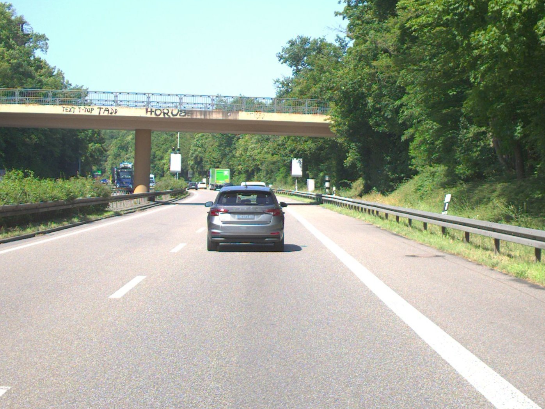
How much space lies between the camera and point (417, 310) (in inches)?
639

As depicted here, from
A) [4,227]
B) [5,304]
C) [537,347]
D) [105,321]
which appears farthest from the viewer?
[4,227]

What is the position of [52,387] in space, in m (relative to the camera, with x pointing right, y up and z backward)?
(-1.65, -1.37, -10.04)

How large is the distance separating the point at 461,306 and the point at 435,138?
51.9 m

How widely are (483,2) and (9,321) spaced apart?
15.8 m

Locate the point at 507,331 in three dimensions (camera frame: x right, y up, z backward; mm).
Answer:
(2483, -1332, -14131)

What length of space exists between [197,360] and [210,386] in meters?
1.45

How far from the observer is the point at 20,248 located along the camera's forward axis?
29.4 metres

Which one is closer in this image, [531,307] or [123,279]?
[531,307]

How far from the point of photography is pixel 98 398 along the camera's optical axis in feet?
31.0

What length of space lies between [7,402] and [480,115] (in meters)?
40.9

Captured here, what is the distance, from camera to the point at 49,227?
3934 cm

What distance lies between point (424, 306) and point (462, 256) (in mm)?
11626

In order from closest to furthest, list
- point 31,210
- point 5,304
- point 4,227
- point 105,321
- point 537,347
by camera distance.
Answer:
1. point 537,347
2. point 105,321
3. point 5,304
4. point 4,227
5. point 31,210

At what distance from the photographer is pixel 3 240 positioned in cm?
3228

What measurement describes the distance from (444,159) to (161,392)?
198 feet

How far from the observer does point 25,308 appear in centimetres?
1611

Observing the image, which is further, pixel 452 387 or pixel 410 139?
pixel 410 139

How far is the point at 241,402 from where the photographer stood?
9.32 m

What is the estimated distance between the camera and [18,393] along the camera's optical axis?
9637 millimetres

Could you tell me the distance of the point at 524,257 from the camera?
2659 centimetres

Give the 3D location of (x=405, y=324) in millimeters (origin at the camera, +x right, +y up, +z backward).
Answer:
(1472, -1313, -14770)

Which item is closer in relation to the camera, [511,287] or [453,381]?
[453,381]
